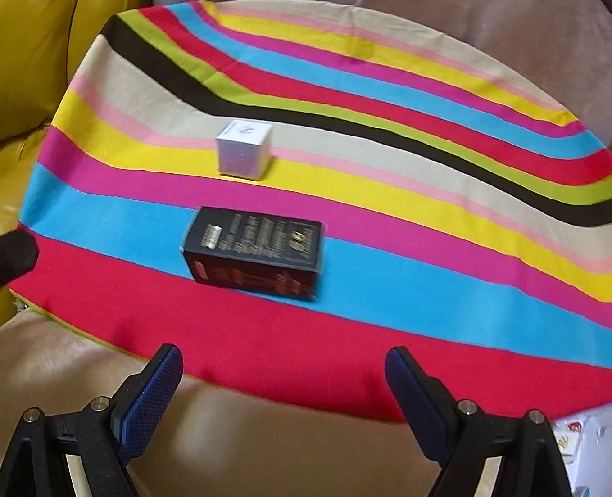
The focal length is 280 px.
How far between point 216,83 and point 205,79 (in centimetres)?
1.7

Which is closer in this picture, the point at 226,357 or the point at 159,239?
the point at 226,357

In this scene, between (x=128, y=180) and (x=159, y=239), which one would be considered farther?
(x=128, y=180)

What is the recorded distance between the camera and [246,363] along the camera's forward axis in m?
0.152

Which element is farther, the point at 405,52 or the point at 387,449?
the point at 405,52

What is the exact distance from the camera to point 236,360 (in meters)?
0.152

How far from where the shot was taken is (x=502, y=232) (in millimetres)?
256

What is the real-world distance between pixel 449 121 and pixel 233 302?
44.6cm

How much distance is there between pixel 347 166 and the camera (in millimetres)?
276

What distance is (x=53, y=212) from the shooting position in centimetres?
19.8

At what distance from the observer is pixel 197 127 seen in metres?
0.300

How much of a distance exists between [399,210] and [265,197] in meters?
0.122

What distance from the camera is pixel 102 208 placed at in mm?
212

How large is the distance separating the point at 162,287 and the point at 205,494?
0.455ft

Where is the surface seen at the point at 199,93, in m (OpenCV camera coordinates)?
(-0.139, -0.214, 0.316)

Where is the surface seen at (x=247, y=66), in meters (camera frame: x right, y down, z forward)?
(-0.088, -0.303, 0.380)

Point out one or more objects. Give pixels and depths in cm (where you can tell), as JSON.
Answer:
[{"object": "purple-rimmed box", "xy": [594, 458]}, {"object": "small white box", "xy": [245, 150], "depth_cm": 22.1}, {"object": "beige cushion", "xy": [265, 463], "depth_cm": 11.7}, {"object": "striped cloth", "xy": [423, 247], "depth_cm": 22.3}, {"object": "dark box", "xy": [256, 251], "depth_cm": 15.3}]

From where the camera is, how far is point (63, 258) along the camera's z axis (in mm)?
174
